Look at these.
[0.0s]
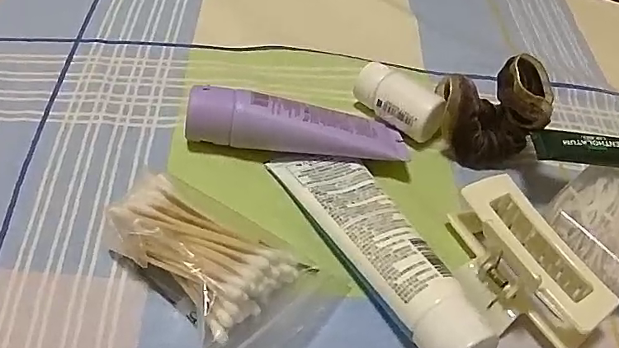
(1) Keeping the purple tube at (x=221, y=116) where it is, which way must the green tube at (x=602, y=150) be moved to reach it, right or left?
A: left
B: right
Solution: A
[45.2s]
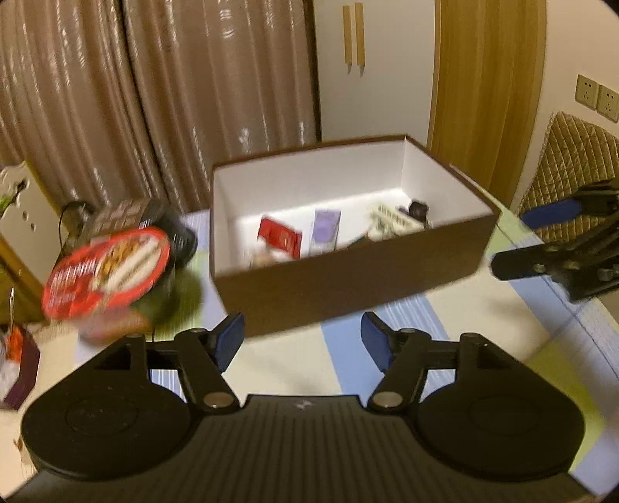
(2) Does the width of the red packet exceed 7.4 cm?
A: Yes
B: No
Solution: B
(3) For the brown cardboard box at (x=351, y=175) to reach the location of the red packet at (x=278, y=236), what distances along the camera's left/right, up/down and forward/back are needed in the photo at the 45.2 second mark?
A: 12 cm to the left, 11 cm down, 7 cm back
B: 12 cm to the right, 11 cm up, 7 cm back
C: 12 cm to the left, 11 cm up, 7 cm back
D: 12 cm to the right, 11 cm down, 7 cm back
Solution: A
